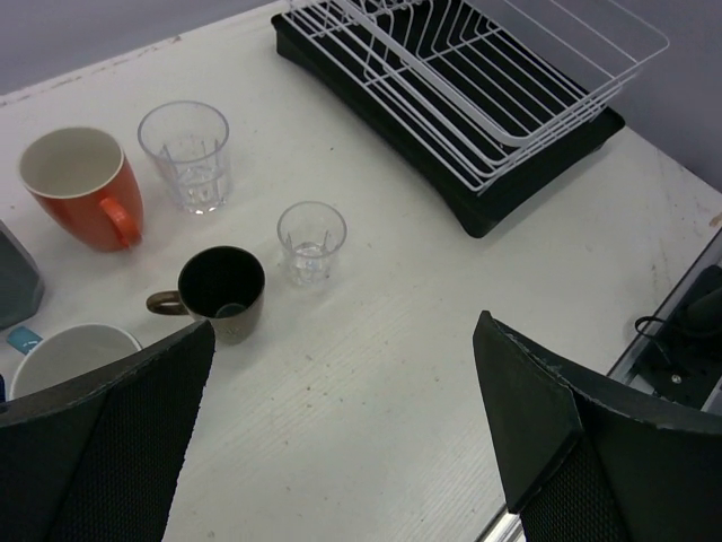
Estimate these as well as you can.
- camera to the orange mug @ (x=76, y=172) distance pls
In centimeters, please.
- Maybe 39 cm.
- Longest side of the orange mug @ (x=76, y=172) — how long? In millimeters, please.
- Looks like 116 mm.
